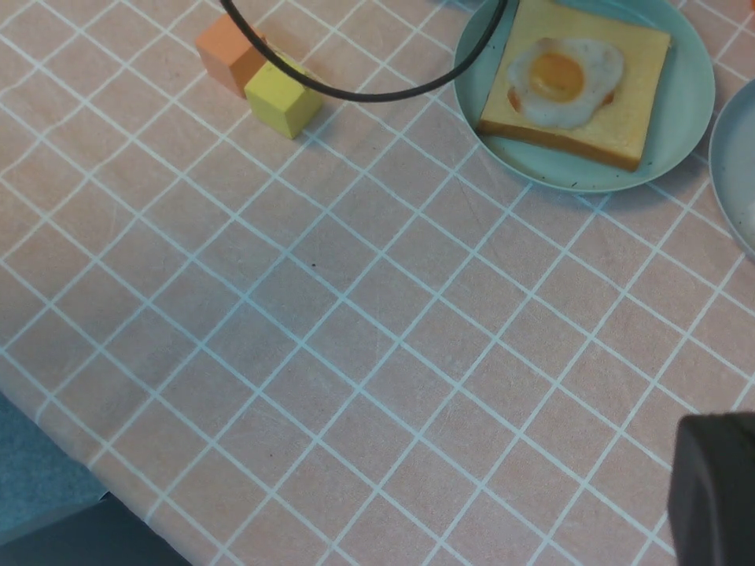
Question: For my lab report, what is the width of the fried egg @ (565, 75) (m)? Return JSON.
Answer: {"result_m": 0.08}

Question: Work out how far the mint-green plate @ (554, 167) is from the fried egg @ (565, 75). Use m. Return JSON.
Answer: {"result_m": 0.06}

